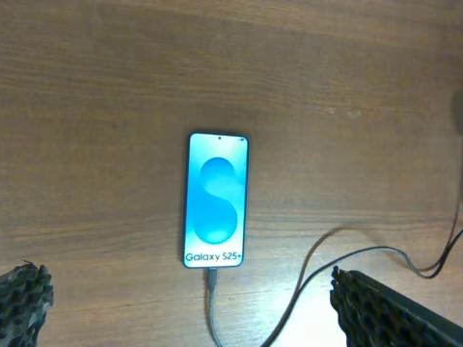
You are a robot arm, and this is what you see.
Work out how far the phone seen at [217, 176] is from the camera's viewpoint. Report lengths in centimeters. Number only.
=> 37.0
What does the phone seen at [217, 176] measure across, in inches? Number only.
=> 2.9
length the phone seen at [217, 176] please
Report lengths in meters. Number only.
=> 0.157
